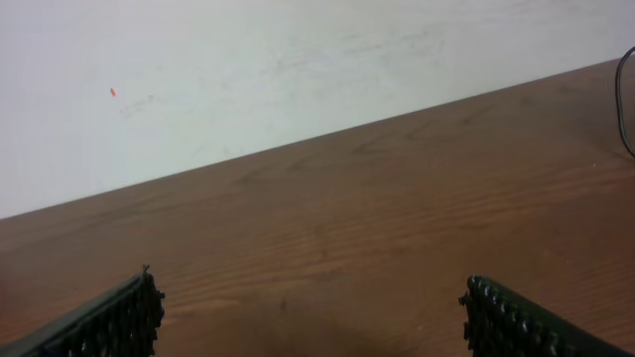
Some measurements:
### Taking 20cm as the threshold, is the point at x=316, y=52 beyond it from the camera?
yes

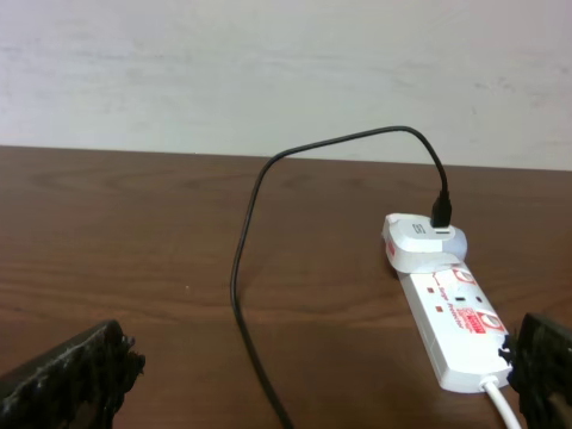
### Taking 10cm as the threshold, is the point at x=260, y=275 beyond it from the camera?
yes

